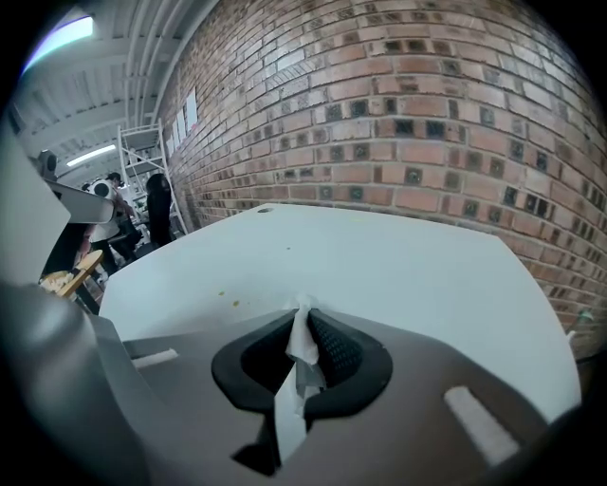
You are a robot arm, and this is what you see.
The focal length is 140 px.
### please estimate depth for the point at (285, 170)
Measure in cm.
49.9cm

### Farther one, the point at (391, 135) or the point at (263, 286)?
The point at (391, 135)

### Which one is more distant from the lens: the point at (412, 297) or the point at (405, 130)?
The point at (405, 130)

